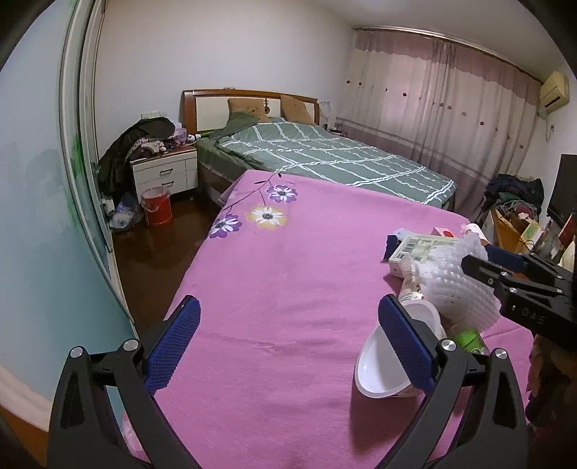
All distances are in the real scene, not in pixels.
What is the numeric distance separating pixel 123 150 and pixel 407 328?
1.905 meters

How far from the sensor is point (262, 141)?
1718 mm

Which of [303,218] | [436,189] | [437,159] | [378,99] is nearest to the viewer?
[303,218]

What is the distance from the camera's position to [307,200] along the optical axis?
440 millimetres

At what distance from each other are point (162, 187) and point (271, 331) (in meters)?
1.717

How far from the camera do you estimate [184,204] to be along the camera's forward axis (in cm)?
183.4

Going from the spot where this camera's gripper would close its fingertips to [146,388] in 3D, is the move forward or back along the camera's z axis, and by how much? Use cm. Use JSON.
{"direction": "back", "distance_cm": 8.6}

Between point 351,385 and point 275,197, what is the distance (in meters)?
0.355

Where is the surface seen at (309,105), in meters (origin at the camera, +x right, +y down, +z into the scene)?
(0.313, -1.791, 2.616)

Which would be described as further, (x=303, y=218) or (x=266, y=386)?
(x=303, y=218)

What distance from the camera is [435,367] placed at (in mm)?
55

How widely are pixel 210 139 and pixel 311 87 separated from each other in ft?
5.740

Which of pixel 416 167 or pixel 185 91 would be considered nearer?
pixel 185 91

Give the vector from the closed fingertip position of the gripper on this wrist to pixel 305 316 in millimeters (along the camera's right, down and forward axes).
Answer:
(21, 48, 96)

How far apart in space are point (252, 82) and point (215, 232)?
2.394 metres

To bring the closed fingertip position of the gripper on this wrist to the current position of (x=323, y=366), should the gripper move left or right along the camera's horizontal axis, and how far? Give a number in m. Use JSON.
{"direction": "right", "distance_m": 0.035}

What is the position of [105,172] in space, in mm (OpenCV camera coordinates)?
(-1403, -509, 1250)

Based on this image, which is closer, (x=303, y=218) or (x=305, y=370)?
(x=305, y=370)

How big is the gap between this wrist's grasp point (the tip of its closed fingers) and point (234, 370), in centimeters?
9.9

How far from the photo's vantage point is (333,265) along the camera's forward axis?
0.982 feet

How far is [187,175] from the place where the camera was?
170.1cm

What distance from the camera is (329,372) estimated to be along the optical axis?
17.4 cm

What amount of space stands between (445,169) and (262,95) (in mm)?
2455

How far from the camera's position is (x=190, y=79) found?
155.5 centimetres

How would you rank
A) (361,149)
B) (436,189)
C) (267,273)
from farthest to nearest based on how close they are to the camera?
(361,149)
(436,189)
(267,273)

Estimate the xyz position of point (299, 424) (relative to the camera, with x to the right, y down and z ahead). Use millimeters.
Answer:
(10, 150, 131)

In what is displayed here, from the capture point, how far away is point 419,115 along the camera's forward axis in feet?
7.448
